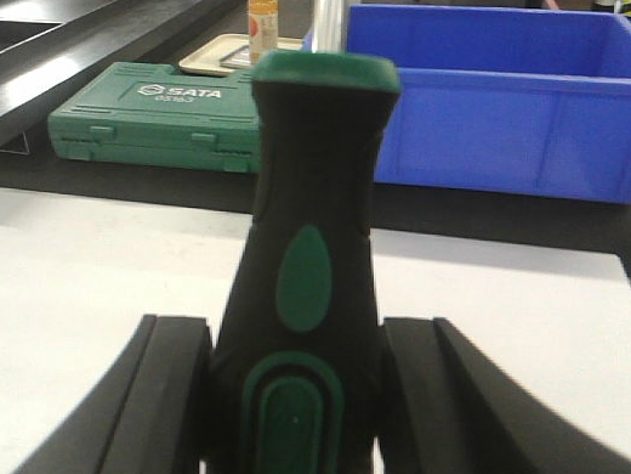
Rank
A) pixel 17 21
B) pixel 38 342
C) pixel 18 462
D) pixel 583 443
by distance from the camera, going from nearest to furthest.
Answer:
pixel 583 443 < pixel 18 462 < pixel 38 342 < pixel 17 21

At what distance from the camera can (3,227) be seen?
2.716 feet

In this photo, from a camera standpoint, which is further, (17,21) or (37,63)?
(17,21)

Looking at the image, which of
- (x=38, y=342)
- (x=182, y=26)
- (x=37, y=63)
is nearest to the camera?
(x=38, y=342)

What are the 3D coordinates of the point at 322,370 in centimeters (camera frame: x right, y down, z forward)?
(0.1, 2.1, 9.9)

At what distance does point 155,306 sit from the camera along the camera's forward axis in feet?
2.263

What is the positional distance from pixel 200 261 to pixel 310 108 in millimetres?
691

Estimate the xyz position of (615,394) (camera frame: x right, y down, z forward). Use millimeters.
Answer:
(285, 149, 595)

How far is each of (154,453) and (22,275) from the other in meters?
0.747

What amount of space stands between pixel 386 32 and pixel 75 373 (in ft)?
2.452

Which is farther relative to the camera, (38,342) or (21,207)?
(21,207)

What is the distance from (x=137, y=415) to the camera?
0.275 feet

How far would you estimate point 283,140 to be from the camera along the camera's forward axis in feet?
0.312

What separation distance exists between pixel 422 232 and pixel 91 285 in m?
0.431

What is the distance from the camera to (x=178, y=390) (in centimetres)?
9.0

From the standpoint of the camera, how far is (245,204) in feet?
2.829

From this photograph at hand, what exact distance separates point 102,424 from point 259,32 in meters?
1.243

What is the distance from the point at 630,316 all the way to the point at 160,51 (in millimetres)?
1048

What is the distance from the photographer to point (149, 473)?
7.5 centimetres

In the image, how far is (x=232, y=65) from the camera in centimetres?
126.4

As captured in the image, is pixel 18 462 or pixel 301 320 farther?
pixel 18 462

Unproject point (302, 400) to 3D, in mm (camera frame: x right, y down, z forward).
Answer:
(-2, 26, 99)

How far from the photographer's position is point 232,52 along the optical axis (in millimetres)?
1328
